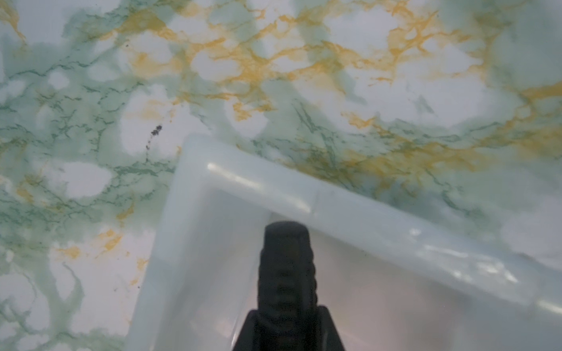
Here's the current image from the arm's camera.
(1) Is point (344, 275) or point (138, 171) the nearer one?
Solution: point (344, 275)
(2) What's the camera's distance to point (154, 15) in centimetres? Digits only.
Solution: 16.0
(3) In this image, is point (32, 111) over 7.8 centimetres away from the camera?
Solution: Yep.
(4) How far away from the viewer does point (86, 184) sit in centimetres? Digits only.
Solution: 17.1
(5) What depth would a depth sensor at the camera report for point (353, 2) in centimetres? Digits only.
Solution: 13.6
(6) Point (176, 286) is how far from the camera in centimetres? Digits only.
Solution: 7.1
